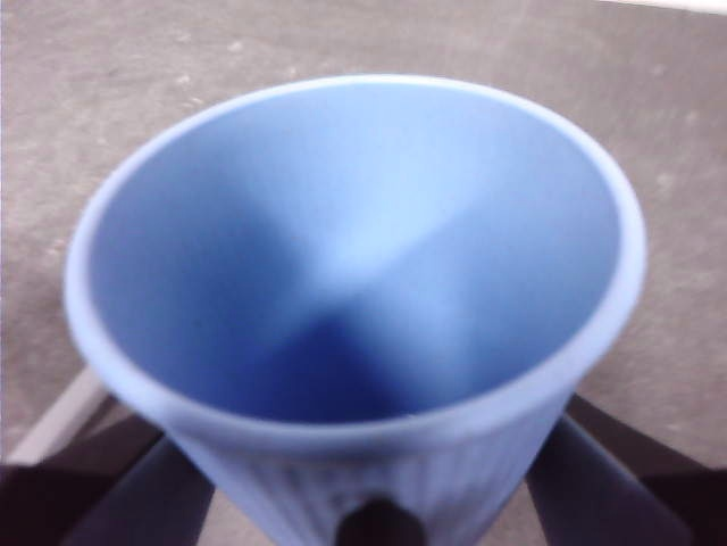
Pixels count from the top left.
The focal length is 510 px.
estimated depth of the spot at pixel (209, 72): 0.493 meters.
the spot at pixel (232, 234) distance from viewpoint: 0.107 meters.
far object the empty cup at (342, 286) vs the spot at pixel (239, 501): The empty cup at (342, 286).
